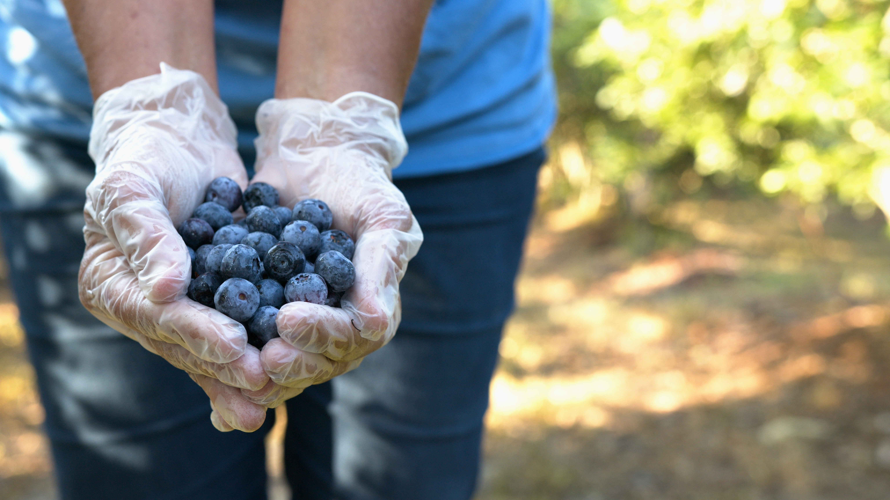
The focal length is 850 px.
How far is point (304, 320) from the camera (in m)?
0.33
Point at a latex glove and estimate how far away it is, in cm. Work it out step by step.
Pixel: (145, 237)
Endpoints: (137, 80), (217, 427)
Span in pixels = √((217 - 137)² + (427 - 80)²) = 356 px
Physical span ≈ 15.4 cm
Distance = focal length × physical span / span in pixels = 850 × 15.4 / 356 = 36.8 cm
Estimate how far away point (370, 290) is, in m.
0.36
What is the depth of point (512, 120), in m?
0.51
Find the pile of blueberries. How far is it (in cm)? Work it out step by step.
Pixel: (264, 255)
Endpoints: (179, 232), (353, 275)
Span in pixels = √((353 - 179)² + (275 - 232)²) = 179 px
Physical span ≈ 7.6 cm
Distance = focal length × physical span / span in pixels = 850 × 7.6 / 179 = 36.1 cm
